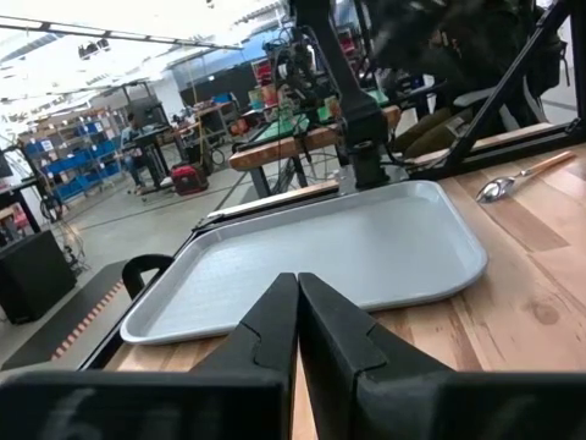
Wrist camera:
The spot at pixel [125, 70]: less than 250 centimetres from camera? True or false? false
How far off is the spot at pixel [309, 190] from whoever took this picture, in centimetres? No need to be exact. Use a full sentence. The spot at pixel [309, 190] appears at a camera distance of 86 centimetres.
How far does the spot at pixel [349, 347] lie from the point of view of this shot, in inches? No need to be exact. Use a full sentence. Measured from the camera, the spot at pixel [349, 347] is 3 inches away.
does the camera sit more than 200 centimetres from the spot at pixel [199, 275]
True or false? false
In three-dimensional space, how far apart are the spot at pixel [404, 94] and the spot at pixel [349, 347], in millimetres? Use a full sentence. Going straight from the spot at pixel [404, 94] to the spot at pixel [349, 347] covers 1968 millimetres.
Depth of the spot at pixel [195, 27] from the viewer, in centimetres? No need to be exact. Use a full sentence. From where the picture was taken, the spot at pixel [195, 27] is about 556 centimetres away.
